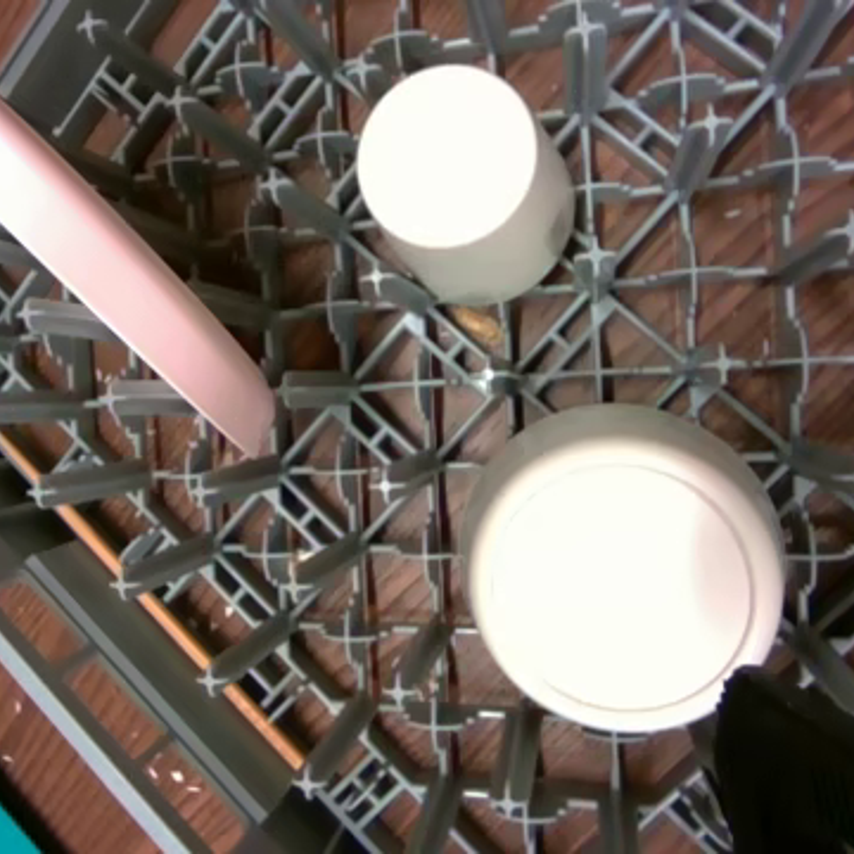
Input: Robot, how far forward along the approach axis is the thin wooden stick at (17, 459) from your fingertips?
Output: 0.291 m
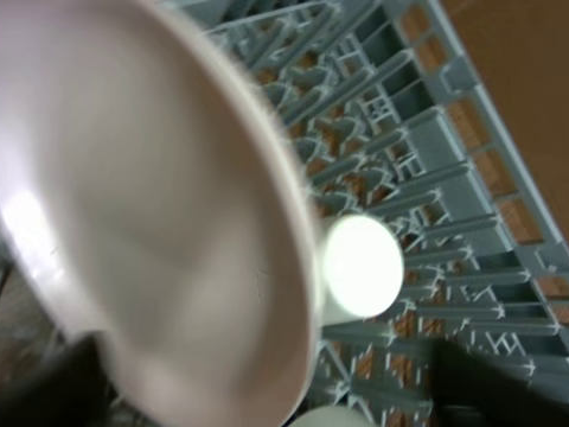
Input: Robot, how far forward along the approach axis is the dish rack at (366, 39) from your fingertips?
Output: 0.354 m
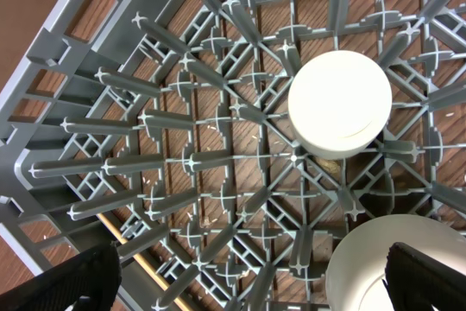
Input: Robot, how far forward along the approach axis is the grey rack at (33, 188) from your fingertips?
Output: 0.178 m
